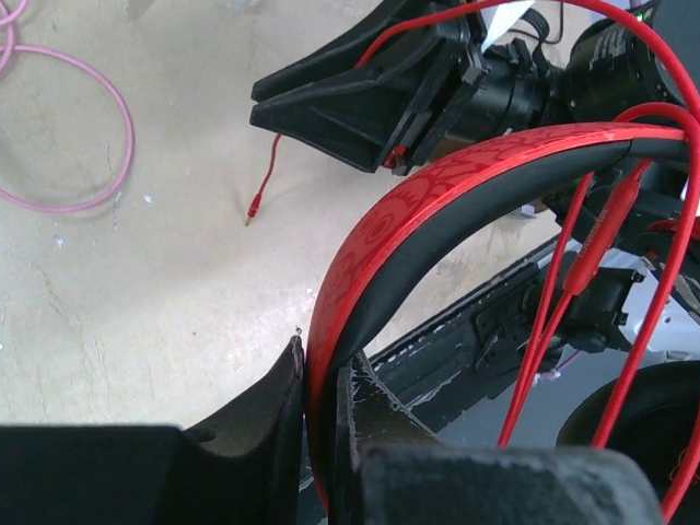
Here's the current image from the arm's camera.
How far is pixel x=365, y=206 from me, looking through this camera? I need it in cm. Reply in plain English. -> From the viewpoint of this photo, pixel x=365, y=206 is 48.3 centimeters away.
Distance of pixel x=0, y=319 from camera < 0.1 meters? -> No.
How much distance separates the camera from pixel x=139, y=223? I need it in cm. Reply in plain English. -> Looking through the camera, pixel x=139, y=223 is about 38.1 centimeters away.
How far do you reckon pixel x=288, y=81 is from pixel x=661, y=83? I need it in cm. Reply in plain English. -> Pixel x=288, y=81 and pixel x=661, y=83 are 19.0 centimeters apart.
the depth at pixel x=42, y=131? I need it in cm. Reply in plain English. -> In camera coordinates, pixel x=42, y=131 has a depth of 34.5 centimeters.
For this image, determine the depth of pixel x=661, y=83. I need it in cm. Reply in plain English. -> The range from the camera to pixel x=661, y=83 is 20.8 centimeters.
